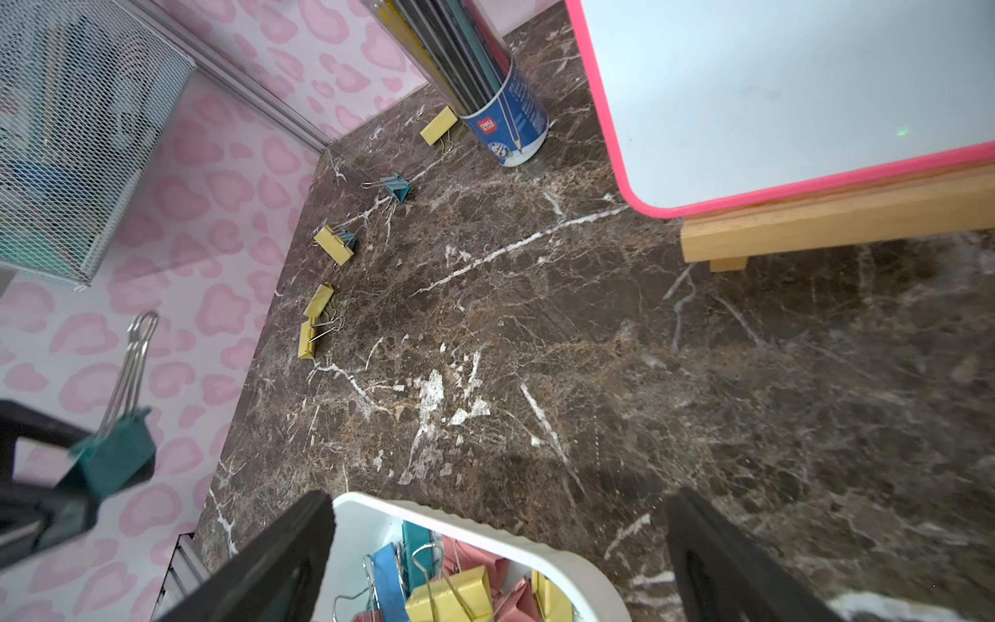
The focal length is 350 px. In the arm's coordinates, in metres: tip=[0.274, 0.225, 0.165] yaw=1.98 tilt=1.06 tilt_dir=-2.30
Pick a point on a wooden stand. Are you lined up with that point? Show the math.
Wooden stand: at (899, 212)
Going straight down, the gripper lands at: (648, 503)
Gap right in the picture ~ 0.129 m
Gap up in the picture ~ 0.099 m
Picture right, in the arm's axes = (cos(yaw), sin(yaw)) = (cos(1.98), sin(1.98)) = (-0.398, 0.917)
Picture up, in the arm's axes = (-sin(yaw), cos(yaw)) = (-0.917, -0.398)
Move = gap right * picture right + gap up * picture up = 0.129 * (-0.398, 0.917) + 0.099 * (-0.917, -0.398) = (-0.142, 0.079) m
Target = tip + move = (0.274, 0.225) + (-0.142, 0.079) = (0.132, 0.304) m
Distance to move = sqrt((-0.142)**2 + 0.079**2) = 0.162 m
Lined up (within 0.02 m)? 0.162 >= 0.02, so no
